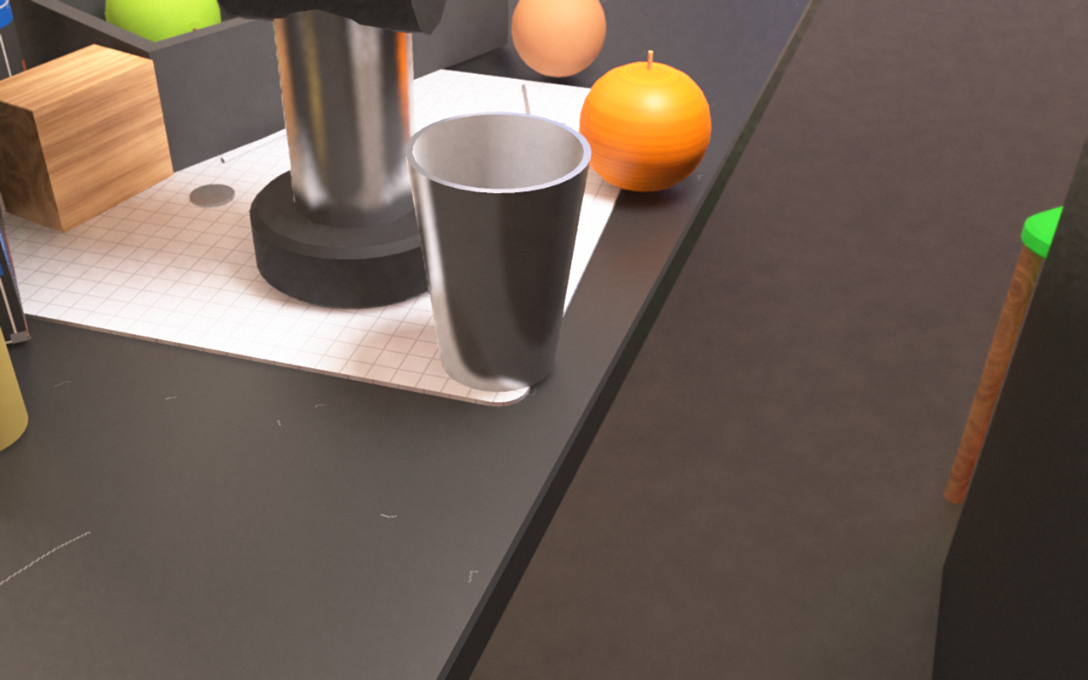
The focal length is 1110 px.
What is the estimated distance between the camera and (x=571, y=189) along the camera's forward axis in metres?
0.443

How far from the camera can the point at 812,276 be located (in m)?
2.149

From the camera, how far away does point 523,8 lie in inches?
30.08

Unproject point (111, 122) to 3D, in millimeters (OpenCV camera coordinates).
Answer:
(-236, -118, 606)

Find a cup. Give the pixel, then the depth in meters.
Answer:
(497, 240), 0.442 meters

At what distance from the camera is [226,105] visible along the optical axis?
672 millimetres

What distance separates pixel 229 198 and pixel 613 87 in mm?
227

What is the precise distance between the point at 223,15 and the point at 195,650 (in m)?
0.620

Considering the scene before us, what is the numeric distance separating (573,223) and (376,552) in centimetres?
15.4

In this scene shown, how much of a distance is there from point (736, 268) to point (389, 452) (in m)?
1.768

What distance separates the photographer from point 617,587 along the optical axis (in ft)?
4.880

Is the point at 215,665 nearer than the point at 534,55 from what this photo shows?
Yes

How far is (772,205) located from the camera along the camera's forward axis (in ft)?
7.818

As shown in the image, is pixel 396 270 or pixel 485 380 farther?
pixel 396 270

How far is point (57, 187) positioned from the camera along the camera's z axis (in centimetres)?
58.7

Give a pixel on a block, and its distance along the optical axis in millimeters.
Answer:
[80,137], 590 millimeters

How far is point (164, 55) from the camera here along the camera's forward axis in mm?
626

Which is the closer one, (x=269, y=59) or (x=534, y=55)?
(x=269, y=59)

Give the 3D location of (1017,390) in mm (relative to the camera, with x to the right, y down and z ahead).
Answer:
(523, 56, 1230)
